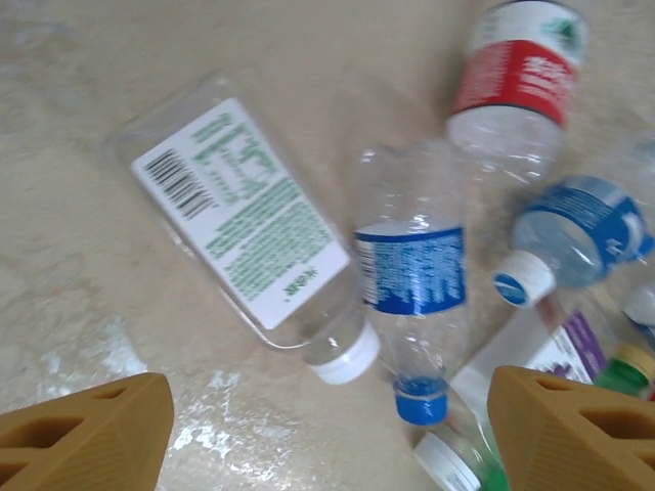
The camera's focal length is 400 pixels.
Camera's view: is leftward or rightward the way to push the white label located at [247, 226] so it ends up touching the blue-label bottle located at [409, 266]?
A. leftward
B. rightward
Answer:
B. rightward
To drag a cursor across this photo from the blue-label bottle located at [409, 266] to the white label located at [247, 226], which way would you move the mouse, left or right?
A. left
B. right
Answer:
A. left
Does dragging the red-label bottle located at [517, 77] leftward take it away from the middle of the image?
A. yes
B. no
Answer:
B. no
